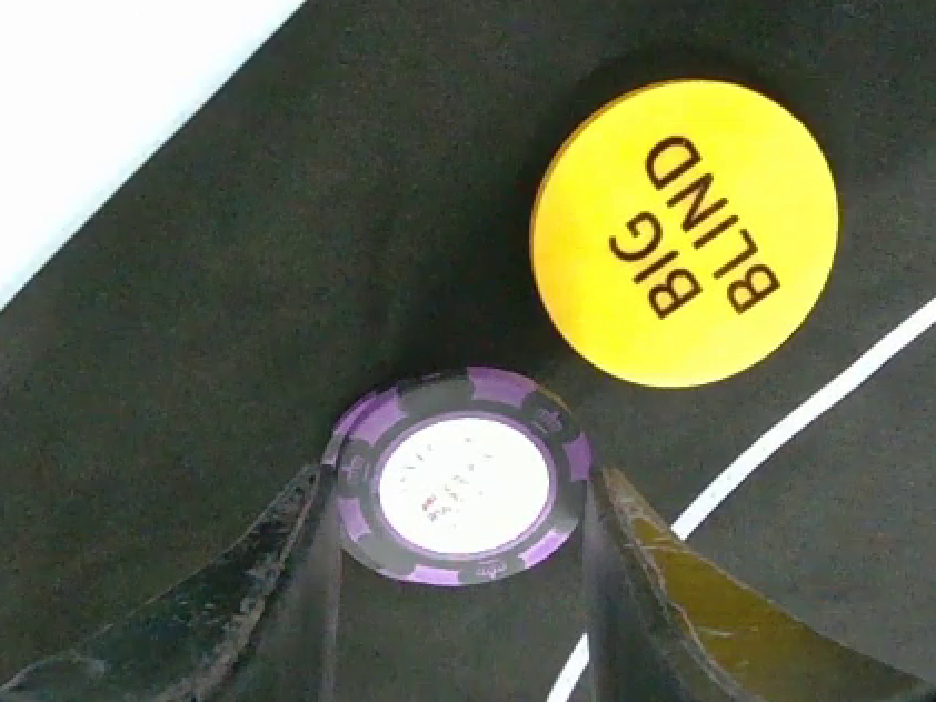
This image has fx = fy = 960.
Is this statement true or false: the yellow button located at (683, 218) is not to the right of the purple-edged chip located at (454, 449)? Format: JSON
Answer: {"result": "false"}
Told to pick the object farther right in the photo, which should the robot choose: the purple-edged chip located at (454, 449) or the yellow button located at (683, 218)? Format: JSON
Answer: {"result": "the yellow button"}
